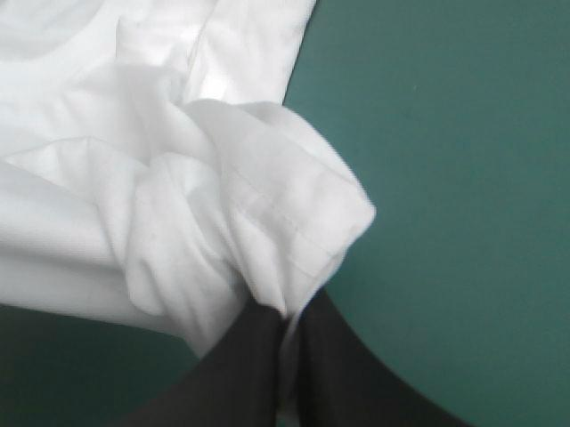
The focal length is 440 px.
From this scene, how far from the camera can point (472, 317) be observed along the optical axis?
9.97 inches

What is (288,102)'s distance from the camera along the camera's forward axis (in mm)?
262

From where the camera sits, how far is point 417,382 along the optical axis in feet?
0.828

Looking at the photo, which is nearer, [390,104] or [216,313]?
[216,313]

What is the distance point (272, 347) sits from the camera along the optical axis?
86 mm

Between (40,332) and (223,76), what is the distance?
0.182 meters

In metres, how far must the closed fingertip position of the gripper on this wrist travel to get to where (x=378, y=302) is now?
0.147

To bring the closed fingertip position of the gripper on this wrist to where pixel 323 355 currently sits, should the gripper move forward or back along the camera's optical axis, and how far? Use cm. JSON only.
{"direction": "back", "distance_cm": 4.2}

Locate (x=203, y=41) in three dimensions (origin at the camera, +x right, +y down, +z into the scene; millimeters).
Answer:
(-46, -88, 255)

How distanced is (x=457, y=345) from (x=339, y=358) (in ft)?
0.666

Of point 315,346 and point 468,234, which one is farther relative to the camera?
point 468,234

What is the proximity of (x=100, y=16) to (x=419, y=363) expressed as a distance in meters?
0.269

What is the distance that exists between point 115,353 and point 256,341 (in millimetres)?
204

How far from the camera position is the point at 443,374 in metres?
0.252

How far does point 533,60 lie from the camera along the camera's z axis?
0.259 m

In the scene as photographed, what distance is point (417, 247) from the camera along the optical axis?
0.840ft

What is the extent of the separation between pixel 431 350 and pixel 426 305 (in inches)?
1.01

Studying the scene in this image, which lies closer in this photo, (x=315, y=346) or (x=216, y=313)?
(x=315, y=346)

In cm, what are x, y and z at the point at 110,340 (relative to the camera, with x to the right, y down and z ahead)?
(-10.0, 8.5, 25.6)

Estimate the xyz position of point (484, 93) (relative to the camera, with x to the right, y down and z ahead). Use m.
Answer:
(0.117, -0.058, 0.259)

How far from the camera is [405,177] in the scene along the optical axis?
258 millimetres

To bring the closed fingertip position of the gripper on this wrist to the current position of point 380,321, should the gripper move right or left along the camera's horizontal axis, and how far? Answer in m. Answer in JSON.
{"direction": "right", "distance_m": 0.055}

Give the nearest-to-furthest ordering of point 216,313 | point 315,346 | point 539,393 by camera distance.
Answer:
point 315,346
point 216,313
point 539,393

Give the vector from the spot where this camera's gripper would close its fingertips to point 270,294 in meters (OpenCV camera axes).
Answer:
(-0.005, -0.008, -0.019)

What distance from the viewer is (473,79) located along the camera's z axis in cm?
26.0

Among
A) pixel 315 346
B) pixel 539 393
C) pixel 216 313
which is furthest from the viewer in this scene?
pixel 539 393

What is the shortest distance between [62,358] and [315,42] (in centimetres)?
23.7
